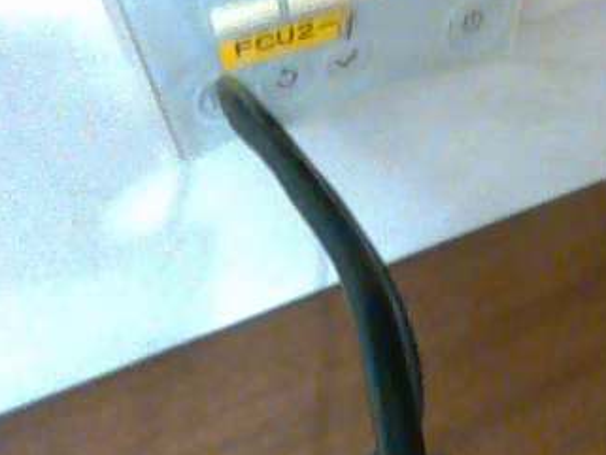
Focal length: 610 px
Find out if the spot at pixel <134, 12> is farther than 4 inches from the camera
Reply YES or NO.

YES

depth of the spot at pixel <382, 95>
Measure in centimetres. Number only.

23.3

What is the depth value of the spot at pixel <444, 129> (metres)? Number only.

0.264

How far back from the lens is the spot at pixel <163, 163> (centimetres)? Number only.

22.4

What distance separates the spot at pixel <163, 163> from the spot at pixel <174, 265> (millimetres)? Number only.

62

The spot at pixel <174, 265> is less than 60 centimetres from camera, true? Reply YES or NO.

YES

